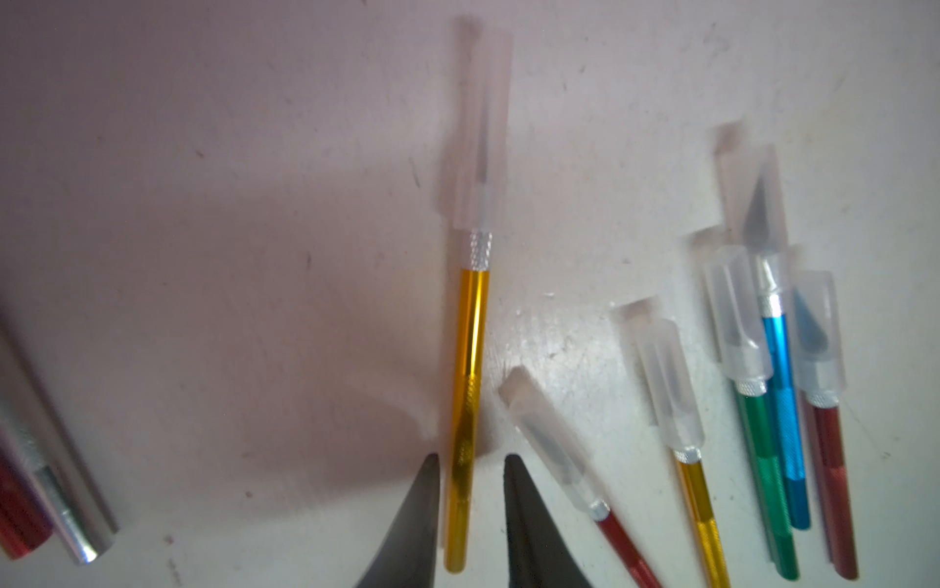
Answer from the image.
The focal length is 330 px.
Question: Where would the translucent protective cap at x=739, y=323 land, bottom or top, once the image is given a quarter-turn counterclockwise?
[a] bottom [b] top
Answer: b

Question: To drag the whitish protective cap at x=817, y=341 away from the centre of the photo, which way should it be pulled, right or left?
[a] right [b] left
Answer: a

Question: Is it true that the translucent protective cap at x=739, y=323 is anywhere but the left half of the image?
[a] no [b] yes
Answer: b

